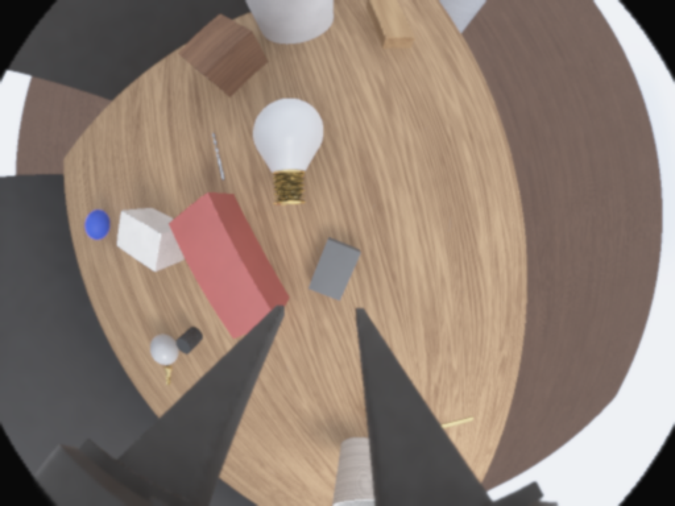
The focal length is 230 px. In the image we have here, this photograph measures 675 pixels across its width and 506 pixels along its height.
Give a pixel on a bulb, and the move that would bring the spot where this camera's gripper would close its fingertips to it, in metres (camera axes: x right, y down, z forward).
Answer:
[288,145], offset (-0.025, -0.106, 0.025)

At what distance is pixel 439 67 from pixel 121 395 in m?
0.747

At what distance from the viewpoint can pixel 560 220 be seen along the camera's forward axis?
0.923m

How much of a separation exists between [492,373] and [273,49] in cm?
47.6

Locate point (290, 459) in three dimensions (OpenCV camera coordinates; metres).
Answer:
(-0.081, 0.356, 0.288)

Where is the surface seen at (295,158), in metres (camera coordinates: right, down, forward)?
(-0.030, -0.068, 0.157)

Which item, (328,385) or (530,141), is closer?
(328,385)

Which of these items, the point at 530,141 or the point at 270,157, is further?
the point at 530,141

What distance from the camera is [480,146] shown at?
190 millimetres

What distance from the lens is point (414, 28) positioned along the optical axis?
0.162 m

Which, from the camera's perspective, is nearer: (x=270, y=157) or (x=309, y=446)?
(x=270, y=157)

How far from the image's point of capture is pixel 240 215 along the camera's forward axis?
19.8cm

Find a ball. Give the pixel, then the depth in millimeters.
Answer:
(164, 349), 209 millimeters

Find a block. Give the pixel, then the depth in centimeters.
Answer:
(334,269), 20.0 centimeters

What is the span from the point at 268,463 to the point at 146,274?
0.383 metres

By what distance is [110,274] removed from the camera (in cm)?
22.5

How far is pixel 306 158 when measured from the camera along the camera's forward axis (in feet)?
0.537

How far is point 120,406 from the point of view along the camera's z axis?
25.6 cm

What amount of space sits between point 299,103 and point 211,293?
0.533 ft

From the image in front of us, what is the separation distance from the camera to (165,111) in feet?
0.602

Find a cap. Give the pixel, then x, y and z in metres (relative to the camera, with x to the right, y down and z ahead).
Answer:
[189,340], at (-0.163, 0.097, 0.210)
